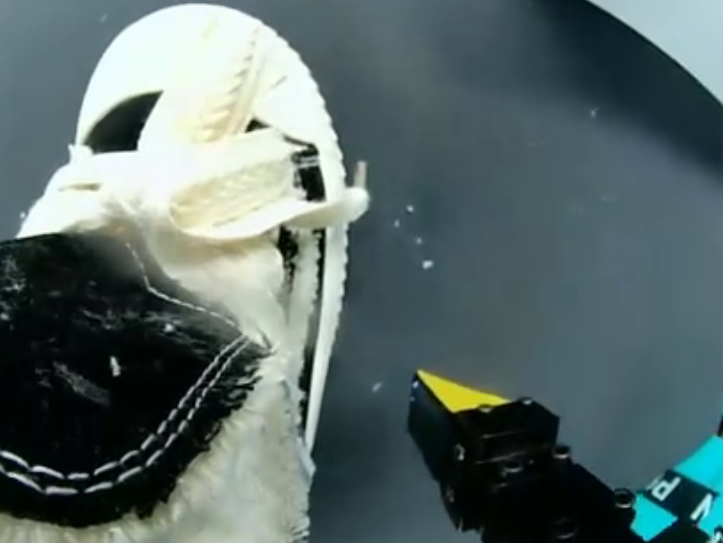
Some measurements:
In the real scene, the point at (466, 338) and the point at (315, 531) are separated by 13.1 centimetres, point to point.
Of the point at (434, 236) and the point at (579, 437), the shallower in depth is the point at (434, 236).
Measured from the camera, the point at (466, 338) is 16.7 centimetres away.
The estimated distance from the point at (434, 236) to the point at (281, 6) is 12.5 centimetres.
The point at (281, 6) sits 13.6 centimetres from the camera.
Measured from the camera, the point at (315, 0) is 13.8 centimetres away.
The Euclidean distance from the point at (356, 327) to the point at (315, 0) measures 14.8 centimetres.
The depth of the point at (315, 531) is 16.9 centimetres.
